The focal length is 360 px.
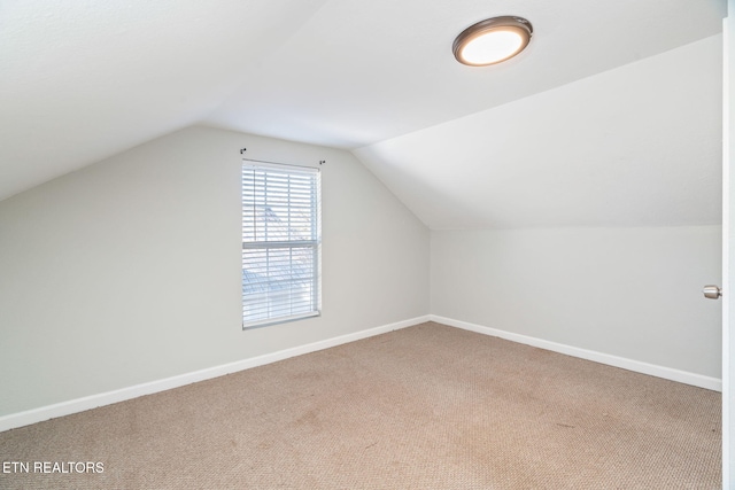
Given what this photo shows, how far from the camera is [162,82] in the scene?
4.61 feet

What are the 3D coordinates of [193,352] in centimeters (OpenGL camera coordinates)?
(-137, -85, -283)

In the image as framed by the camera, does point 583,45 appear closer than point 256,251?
Yes

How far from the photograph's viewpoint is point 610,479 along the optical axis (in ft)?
5.56

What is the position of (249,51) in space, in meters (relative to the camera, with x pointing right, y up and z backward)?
(-0.49, 0.80, -1.49)

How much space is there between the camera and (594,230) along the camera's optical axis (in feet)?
10.5

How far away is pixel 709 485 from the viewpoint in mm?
1645

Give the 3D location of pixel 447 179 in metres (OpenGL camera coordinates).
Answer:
(0.77, 0.63, -3.46)

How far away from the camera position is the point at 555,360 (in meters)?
3.22

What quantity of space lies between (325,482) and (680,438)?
197 cm

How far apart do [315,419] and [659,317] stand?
2775 millimetres

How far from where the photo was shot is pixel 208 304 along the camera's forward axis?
9.53ft

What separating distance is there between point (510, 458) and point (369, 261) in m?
2.43

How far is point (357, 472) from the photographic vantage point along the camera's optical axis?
5.78 ft

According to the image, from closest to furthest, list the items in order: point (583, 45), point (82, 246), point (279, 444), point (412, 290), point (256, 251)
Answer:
point (583, 45) → point (279, 444) → point (82, 246) → point (256, 251) → point (412, 290)

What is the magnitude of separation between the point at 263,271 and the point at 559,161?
2586 mm

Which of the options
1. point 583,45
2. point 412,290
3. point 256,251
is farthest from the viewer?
point 412,290

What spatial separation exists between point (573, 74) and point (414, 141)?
1386 millimetres

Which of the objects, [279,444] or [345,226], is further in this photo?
[345,226]

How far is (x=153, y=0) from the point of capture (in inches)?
32.2

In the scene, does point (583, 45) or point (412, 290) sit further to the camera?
point (412, 290)

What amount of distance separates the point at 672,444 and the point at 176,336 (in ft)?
10.7

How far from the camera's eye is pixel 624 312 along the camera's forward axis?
3.05 metres
